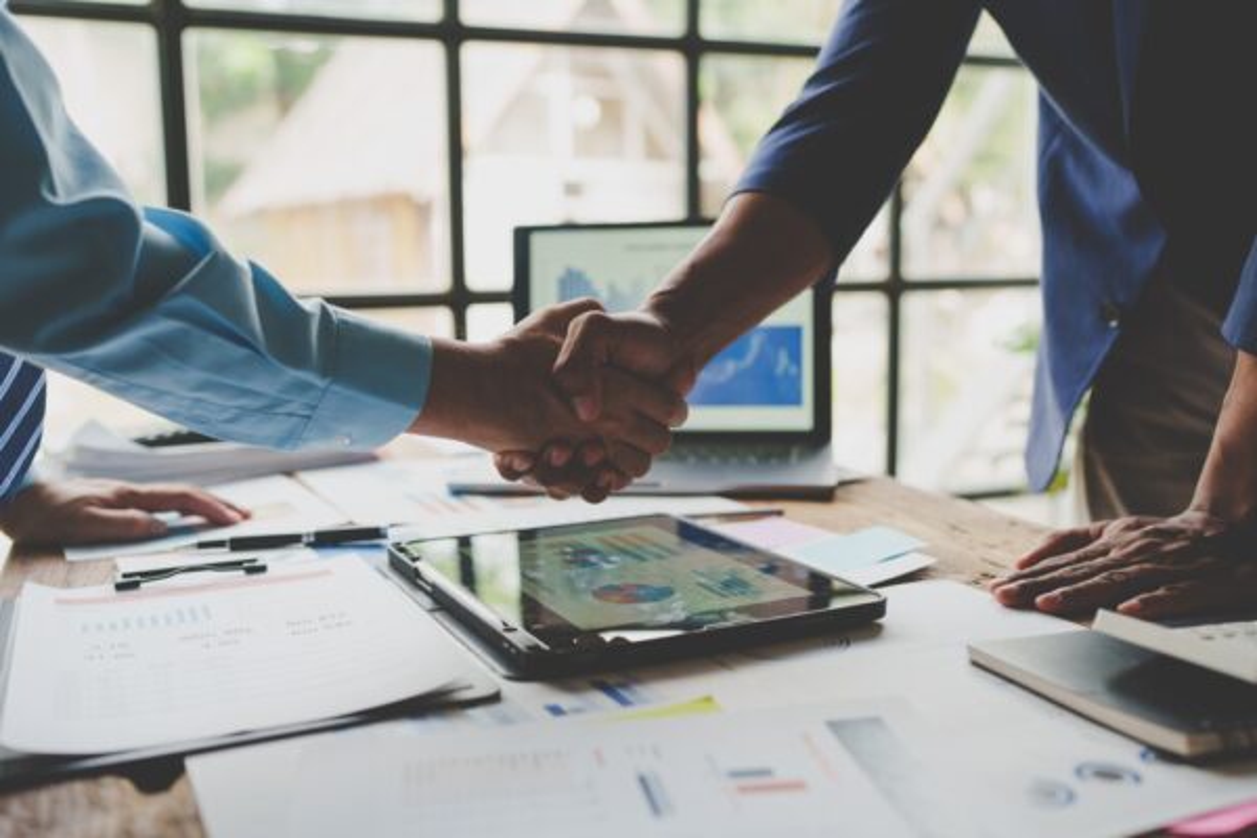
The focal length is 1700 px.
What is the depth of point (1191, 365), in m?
1.378
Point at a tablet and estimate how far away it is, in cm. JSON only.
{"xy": [625, 591], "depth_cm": 99.4}
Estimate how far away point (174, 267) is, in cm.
102.0
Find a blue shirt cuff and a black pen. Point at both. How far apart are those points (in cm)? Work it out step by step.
Blue shirt cuff: at (369, 386), depth ≈ 110.5 cm
Black pen: at (296, 539), depth ≈ 116.0 cm
Difference in the image plane ≈ 11.9 cm
Depth difference = 116.0 - 110.5 = 5.5 cm
Straight-line distance = √(difference in the image plane² + depth difference²) = √(11.9² + 5.5²) = 13.1 cm
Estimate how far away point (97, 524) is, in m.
1.185
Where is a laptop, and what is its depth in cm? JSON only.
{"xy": [728, 394], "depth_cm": 147.0}
